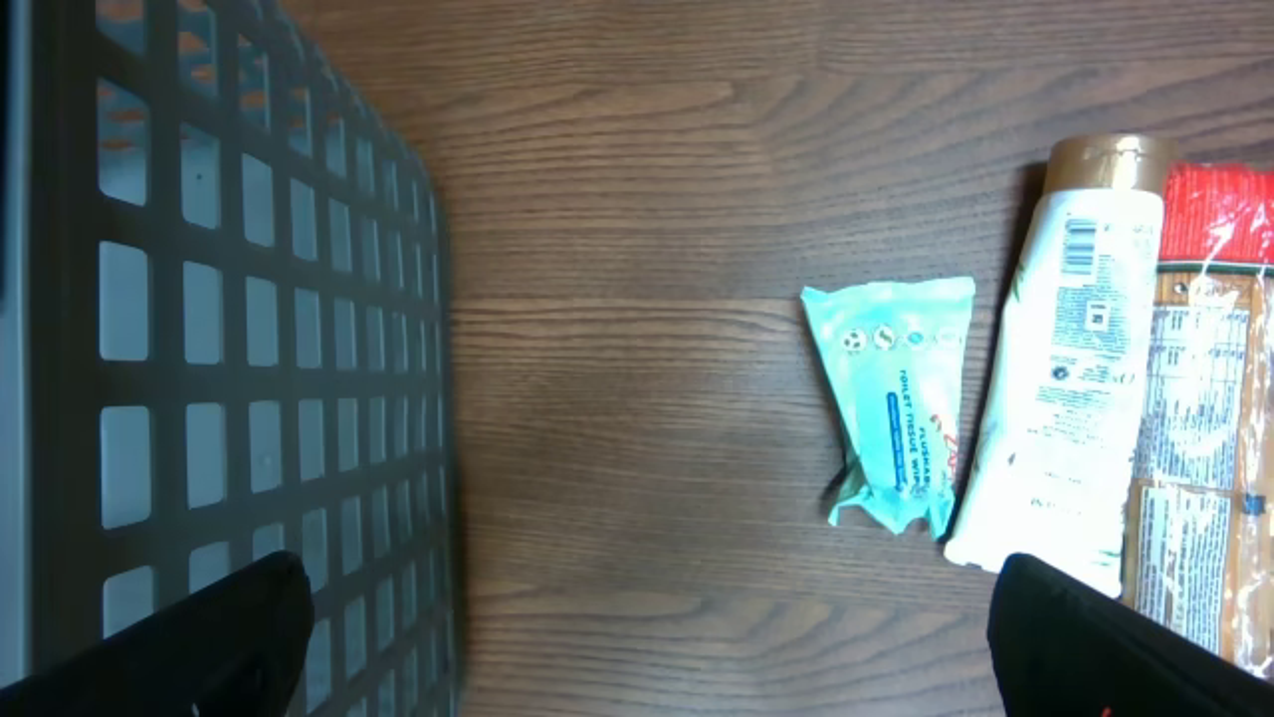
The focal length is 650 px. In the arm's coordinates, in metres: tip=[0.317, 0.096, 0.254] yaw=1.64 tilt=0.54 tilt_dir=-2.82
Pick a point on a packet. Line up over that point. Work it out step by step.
Packet: pixel (1201, 538)
Where the gripper would land: (708, 452)
Offset right in the image ≈ 0.222 m
Offset up in the image ≈ -0.032 m
Image right, in the arm's axes = (cos(yaw), sin(yaw)) = (cos(1.64), sin(1.64)) = (-0.069, 0.998)
Image up, in the arm's axes = (-sin(yaw), cos(yaw)) = (-0.998, -0.069)
Move = offset right * image right + offset up * image up = 0.222 * (-0.069, 0.998) + (-0.032) * (-0.998, -0.069) = (0.017, 0.224) m
New position = tip + move = (0.317, 0.096) + (0.017, 0.224) = (0.334, 0.320) m
Length of the move = sqrt(0.017^2 + 0.224^2) = 0.225 m
Already lined up (within 0.02 m)? 0.225 >= 0.02, so no
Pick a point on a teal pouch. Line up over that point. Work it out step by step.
Teal pouch: pixel (886, 327)
Where the gripper would land: (708, 452)
Offset right in the image ≈ 0.089 m
Offset up in the image ≈ 0.064 m
Image right, in the arm's axes = (cos(yaw), sin(yaw)) = (cos(1.64), sin(1.64)) = (-0.069, 0.998)
Image up, in the arm's axes = (-sin(yaw), cos(yaw)) = (-0.998, -0.069)
Move = offset right * image right + offset up * image up = 0.089 * (-0.069, 0.998) + 0.064 * (-0.998, -0.069) = (-0.070, 0.084) m
New position = tip + move = (0.317, 0.096) + (-0.070, 0.084) = (0.247, 0.180) m
Length of the move = sqrt((-0.070)^2 + 0.084^2) = 0.109 m
Already lined up (within 0.02 m)? 0.109 >= 0.02, so no
